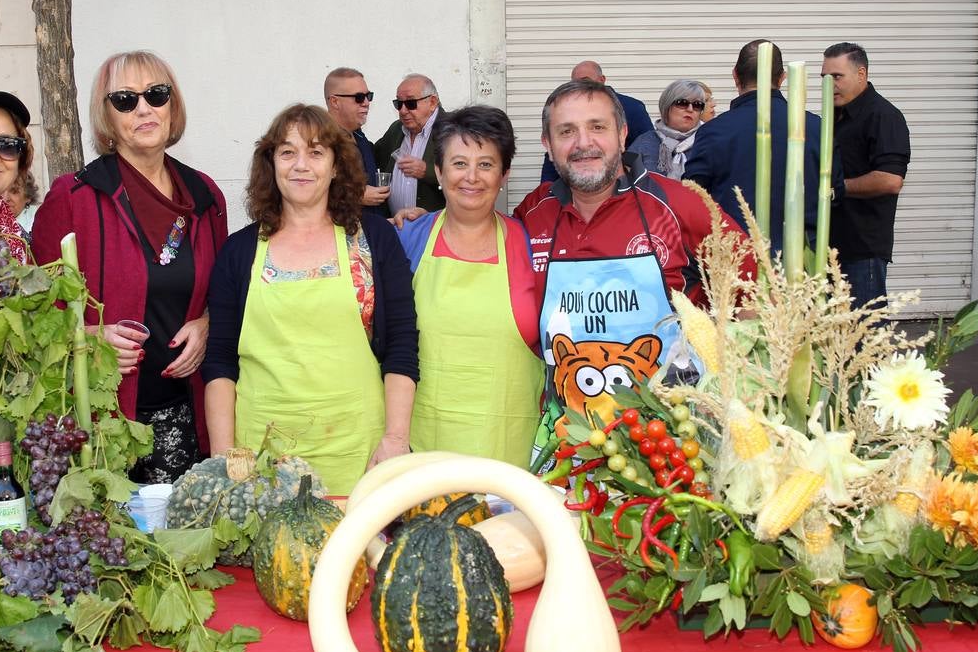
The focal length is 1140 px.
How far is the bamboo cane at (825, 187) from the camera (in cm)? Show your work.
Edges: (830, 76), (821, 274)
Real size ≈ 37.3 cm
Size in pixels = √((830 - 821)² + (274 - 76)²) = 198 px
Distance = focal length × real size / size in pixels = 1140 × 37.3 / 198 = 214.8 cm
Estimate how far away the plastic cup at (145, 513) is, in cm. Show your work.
Edges: (146, 488), (146, 533)
Real size ≈ 9.5 cm
Size in pixels = 533 - 488 = 45 px
Distance = focal length × real size / size in pixels = 1140 × 9.5 / 45 = 240.7 cm
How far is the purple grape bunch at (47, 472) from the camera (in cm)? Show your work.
Edges: (73, 419), (33, 508)
Real size ≈ 17.9 cm
Size in pixels = √((73 - 33)² + (508 - 419)²) = 98 px
Distance = focal length × real size / size in pixels = 1140 × 17.9 / 98 = 208.2 cm
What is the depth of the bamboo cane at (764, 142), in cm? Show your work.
Edges: (765, 41), (761, 234)
Real size ≈ 36.4 cm
Size in pixels = √((765 - 761)² + (234 - 41)²) = 193 px
Distance = focal length × real size / size in pixels = 1140 × 36.4 / 193 = 215.0 cm
